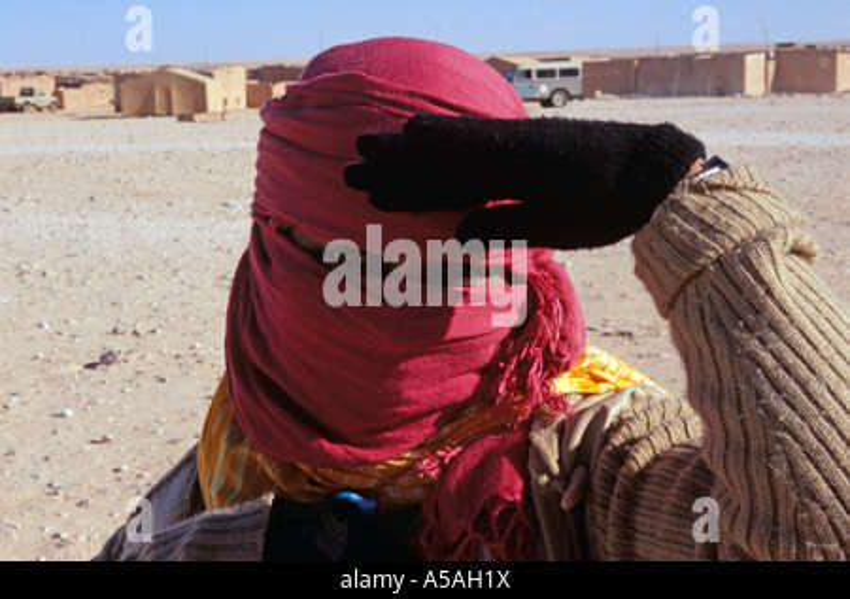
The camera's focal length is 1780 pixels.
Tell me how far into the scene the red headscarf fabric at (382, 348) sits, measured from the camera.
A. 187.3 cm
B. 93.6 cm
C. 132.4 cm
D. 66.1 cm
C

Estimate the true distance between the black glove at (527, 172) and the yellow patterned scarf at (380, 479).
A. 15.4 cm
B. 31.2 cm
B

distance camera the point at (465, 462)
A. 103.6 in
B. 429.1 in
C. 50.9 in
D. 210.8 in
C

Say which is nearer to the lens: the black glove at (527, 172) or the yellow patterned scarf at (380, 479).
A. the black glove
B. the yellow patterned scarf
A

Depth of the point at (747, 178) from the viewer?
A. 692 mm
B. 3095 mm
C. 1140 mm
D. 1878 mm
C

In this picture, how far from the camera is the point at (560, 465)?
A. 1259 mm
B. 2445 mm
A

